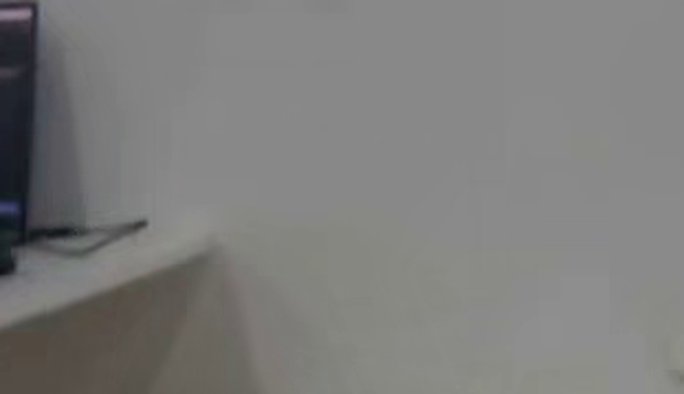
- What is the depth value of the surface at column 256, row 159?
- 820 mm
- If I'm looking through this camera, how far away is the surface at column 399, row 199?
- 768 mm
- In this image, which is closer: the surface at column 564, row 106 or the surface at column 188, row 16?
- the surface at column 564, row 106
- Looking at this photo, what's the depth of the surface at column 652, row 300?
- 684 mm
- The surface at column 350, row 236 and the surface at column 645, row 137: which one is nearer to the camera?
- the surface at column 645, row 137
